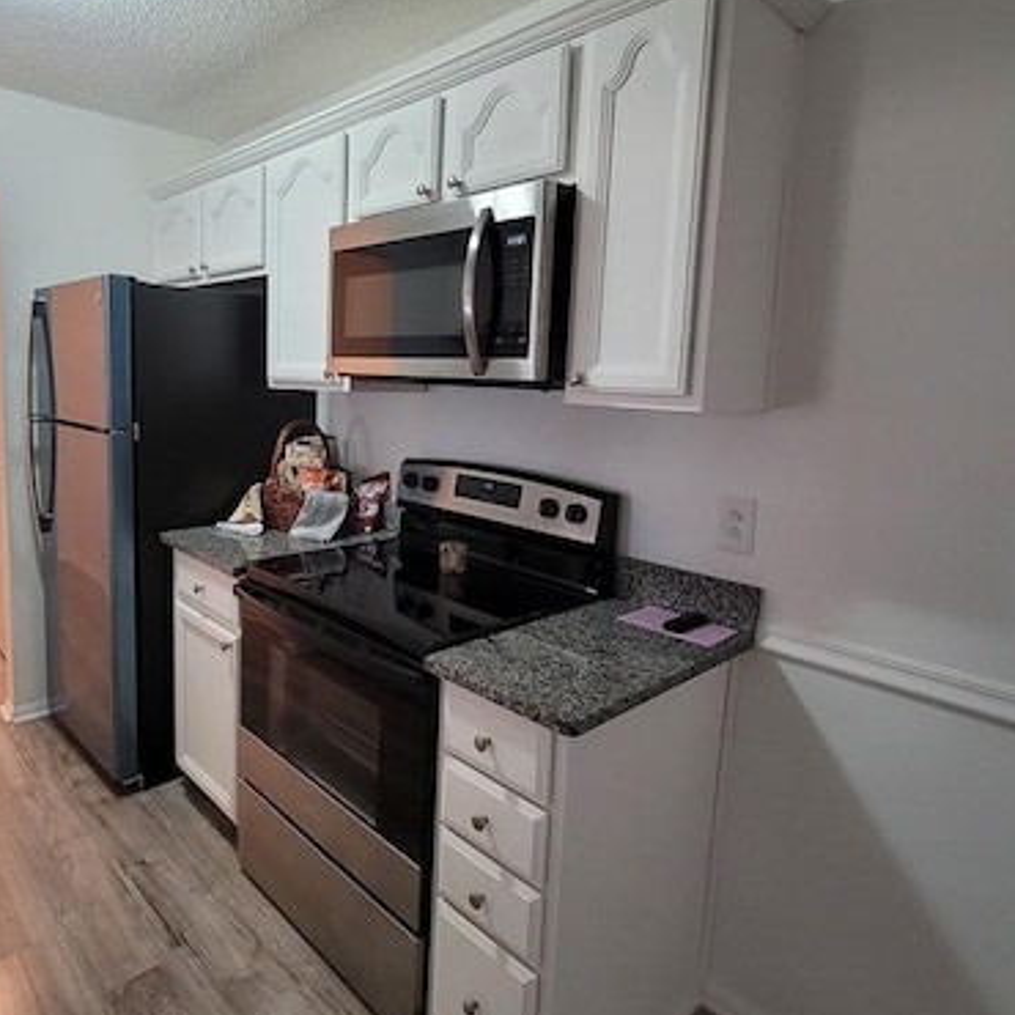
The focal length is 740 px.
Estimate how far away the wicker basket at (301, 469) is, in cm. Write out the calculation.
Edge pixels: (288, 421), (288, 531)
True span ≈ 35.2 cm
Span in the image = 531 - 421 = 110 px
Depth = focal length · true span / span in the image = 740 · 35.2 / 110 = 236.8 cm
